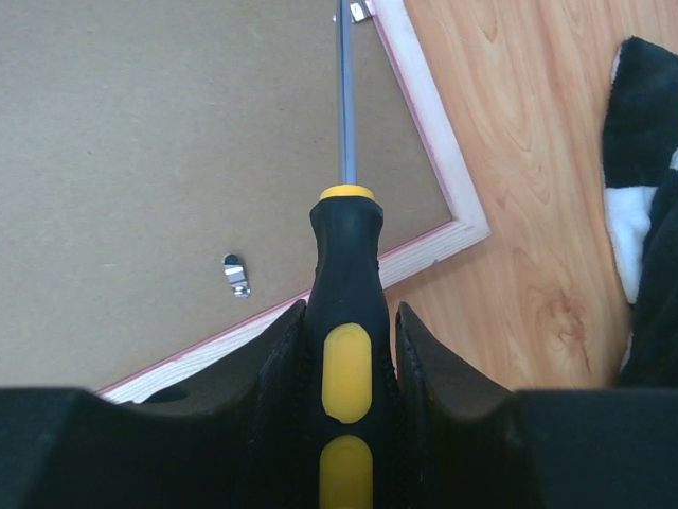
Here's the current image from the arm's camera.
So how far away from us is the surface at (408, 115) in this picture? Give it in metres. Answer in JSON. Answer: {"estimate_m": 0.228}
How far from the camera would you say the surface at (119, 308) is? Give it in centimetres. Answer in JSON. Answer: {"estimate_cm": 21.9}
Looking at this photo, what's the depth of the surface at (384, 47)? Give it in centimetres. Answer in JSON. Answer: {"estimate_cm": 22.2}
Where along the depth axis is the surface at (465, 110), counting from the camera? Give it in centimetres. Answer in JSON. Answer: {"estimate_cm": 24.0}
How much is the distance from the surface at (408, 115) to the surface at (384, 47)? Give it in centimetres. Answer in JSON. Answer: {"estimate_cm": 3.5}
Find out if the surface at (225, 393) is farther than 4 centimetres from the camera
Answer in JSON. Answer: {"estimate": true}
